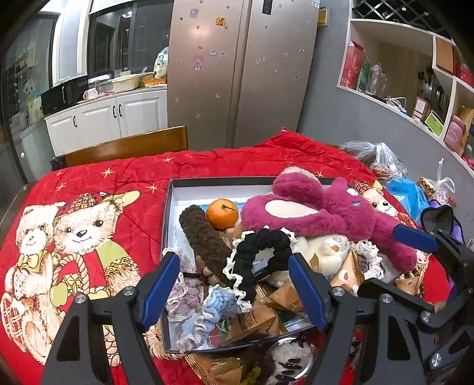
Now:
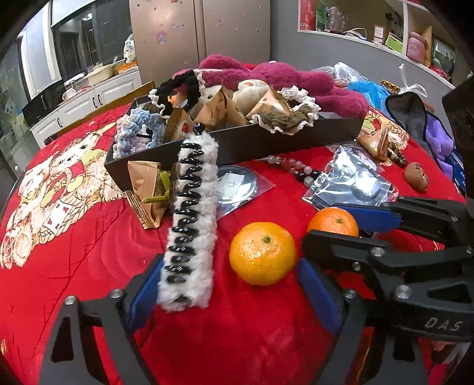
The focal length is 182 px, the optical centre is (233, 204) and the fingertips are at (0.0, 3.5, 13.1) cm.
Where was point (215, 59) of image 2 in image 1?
[300, 186]
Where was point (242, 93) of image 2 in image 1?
[327, 263]
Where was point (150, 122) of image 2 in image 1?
[225, 307]
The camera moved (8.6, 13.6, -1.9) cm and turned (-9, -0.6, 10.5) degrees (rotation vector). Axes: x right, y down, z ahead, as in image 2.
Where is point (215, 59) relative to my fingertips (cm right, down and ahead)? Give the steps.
In image 1: (300, 186)
Lens distortion: too large to triangulate
Depth: about 18.5 cm
Right of the camera: about -2.3 cm
Down from the camera: about -19.2 cm
Offset = (right, down, depth) - fingertips = (-2.3, -19.2, 18.5) - (0.0, 3.5, 13.1) = (-2.3, -22.7, 5.4) cm
Between the fingers? no
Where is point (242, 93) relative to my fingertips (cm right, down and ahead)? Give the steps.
In image 1: (327, 263)
Lens distortion: too large to triangulate
Depth: about 17.1 cm
Right of the camera: about 1.1 cm
Down from the camera: about -12.0 cm
Offset = (right, down, depth) - fingertips = (1.1, -12.0, 17.1) - (0.0, 3.5, 13.1) = (1.1, -15.5, 4.0) cm
Between the fingers? no
